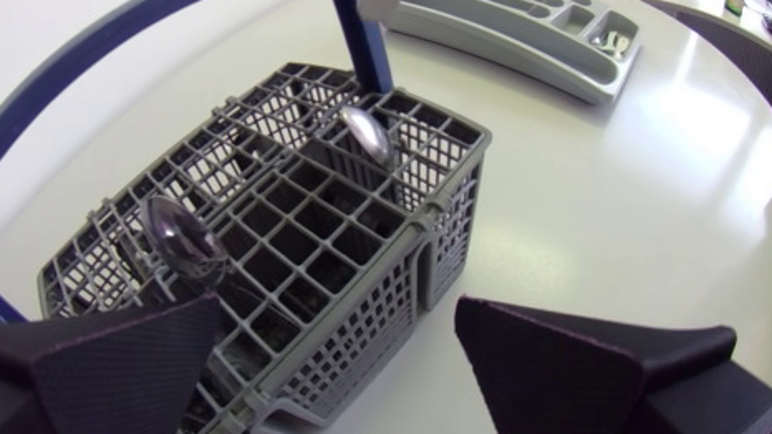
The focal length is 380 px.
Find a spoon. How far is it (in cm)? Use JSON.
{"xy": [370, 133], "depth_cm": 14.8}
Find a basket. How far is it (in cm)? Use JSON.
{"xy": [343, 232], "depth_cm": 14.5}
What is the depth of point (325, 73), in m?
0.22
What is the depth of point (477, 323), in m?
0.10
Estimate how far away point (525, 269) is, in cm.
24.2
